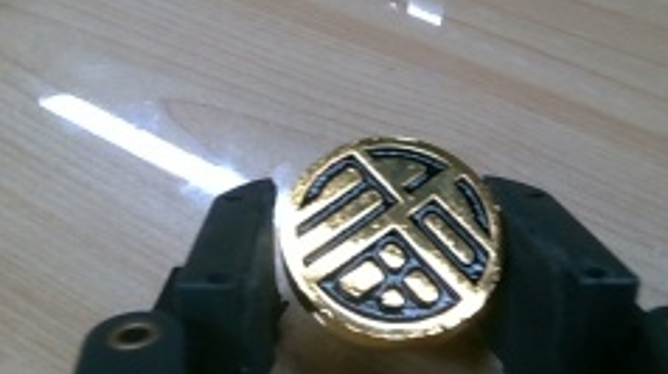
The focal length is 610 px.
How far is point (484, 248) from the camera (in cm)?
8.1
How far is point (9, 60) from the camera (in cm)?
14.3
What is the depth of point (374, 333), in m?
0.076
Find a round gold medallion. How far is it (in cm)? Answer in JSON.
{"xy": [388, 231], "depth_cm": 8.1}
